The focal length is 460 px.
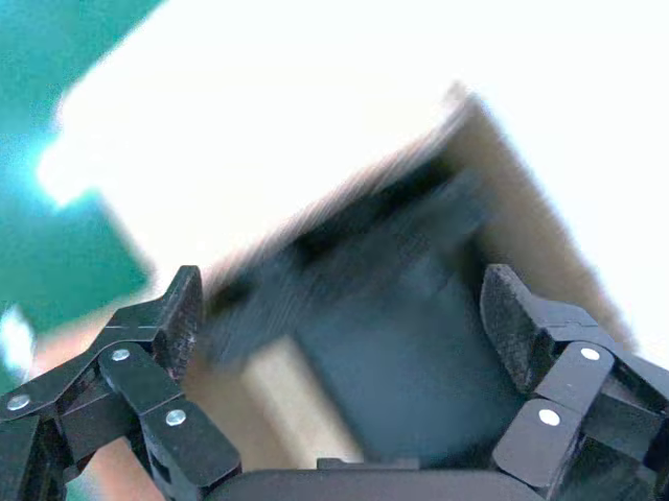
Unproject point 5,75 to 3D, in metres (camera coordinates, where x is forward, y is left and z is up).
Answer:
(0.366, 0.278, 0.148)

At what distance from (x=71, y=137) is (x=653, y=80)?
1.544ft

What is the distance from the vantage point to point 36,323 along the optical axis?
403 millimetres

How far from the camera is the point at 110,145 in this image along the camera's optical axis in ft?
1.211

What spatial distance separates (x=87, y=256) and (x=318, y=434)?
0.265 meters

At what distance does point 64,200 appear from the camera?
38.3cm

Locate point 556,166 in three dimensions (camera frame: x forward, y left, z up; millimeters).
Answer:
(375, -177, 67)

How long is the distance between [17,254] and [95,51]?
0.632 feet

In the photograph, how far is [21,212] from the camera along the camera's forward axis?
1.264ft

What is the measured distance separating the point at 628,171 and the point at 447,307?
17.8 centimetres

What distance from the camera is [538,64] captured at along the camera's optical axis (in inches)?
14.32

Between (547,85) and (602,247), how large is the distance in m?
0.139

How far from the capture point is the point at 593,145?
0.372 meters

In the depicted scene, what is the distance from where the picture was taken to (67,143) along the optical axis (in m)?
0.373

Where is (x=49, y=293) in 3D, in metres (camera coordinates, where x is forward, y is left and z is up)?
(0.398, 0.261, -0.040)

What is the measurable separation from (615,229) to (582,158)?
64mm

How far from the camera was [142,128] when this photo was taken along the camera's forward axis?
0.366 m

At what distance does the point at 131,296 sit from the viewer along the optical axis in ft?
1.301
